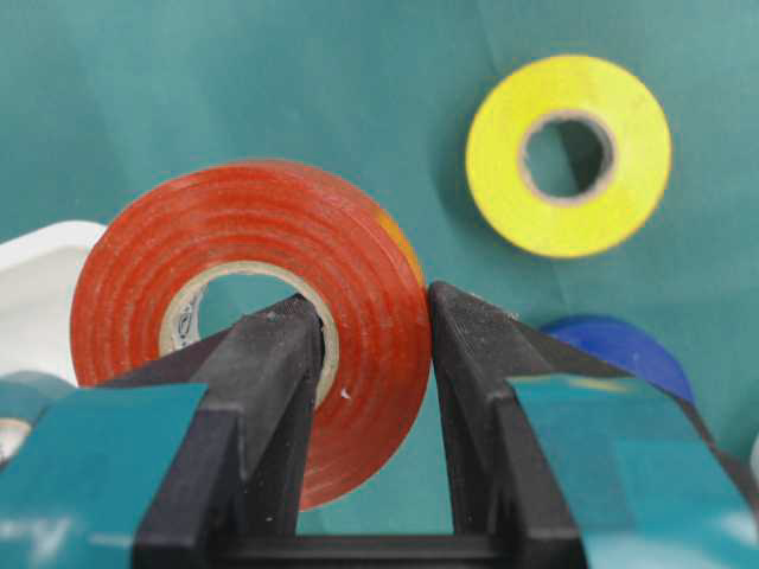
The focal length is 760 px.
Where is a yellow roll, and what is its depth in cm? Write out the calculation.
Position in the image: (562, 88)
Opposite edges: (466, 156), (670, 156)
Span in the image = 670 - 466 = 204 px
Physical span: about 7.5 cm
Distance = focal length * physical span / span in the image = 760 * 7.5 / 204 = 27.9 cm
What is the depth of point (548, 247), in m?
0.291
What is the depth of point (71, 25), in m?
0.321
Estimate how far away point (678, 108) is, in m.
0.296
